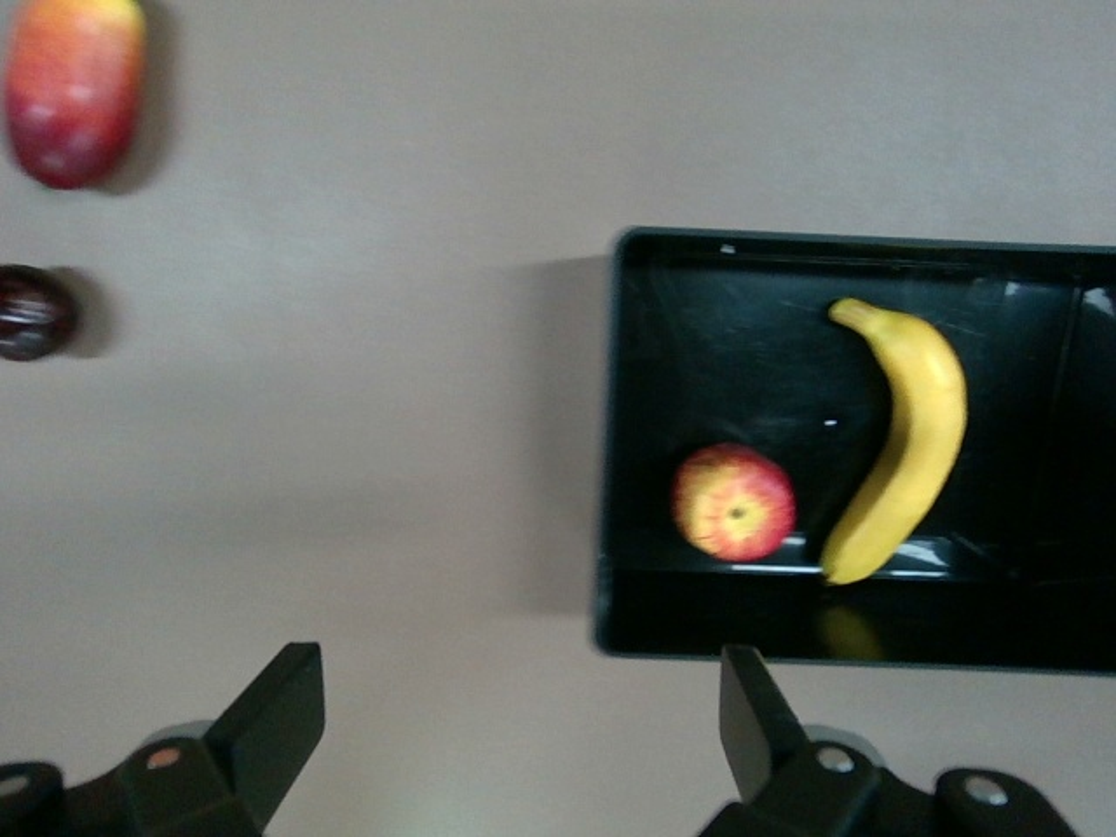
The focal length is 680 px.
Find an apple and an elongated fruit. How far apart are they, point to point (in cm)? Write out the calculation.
Apple: pixel (729, 497), depth ≈ 40.5 cm
Elongated fruit: pixel (900, 489), depth ≈ 43.4 cm
Difference across the image ≈ 11.8 cm
Depth difference = 43.4 - 40.5 = 2.9 cm
Straight-line distance = sqrt(difference across the image^2 + depth difference^2) = sqrt(11.8^2 + 2.9^2) = 12.2 cm
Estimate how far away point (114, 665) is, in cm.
51.6
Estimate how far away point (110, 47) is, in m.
0.378
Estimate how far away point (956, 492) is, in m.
0.471
